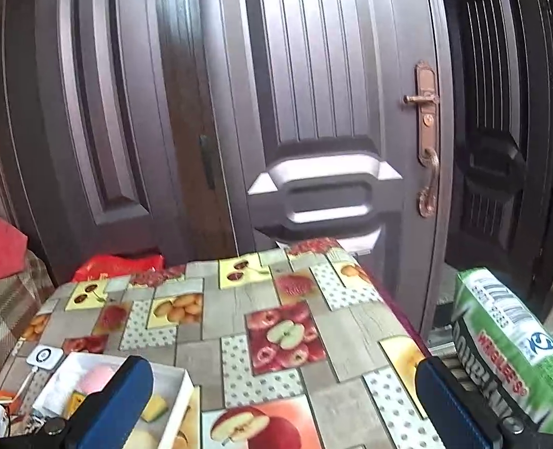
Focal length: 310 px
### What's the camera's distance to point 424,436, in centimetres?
approx. 29.2 cm

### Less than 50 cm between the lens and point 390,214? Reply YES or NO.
NO

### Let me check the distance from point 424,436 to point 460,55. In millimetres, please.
approx. 1950 mm

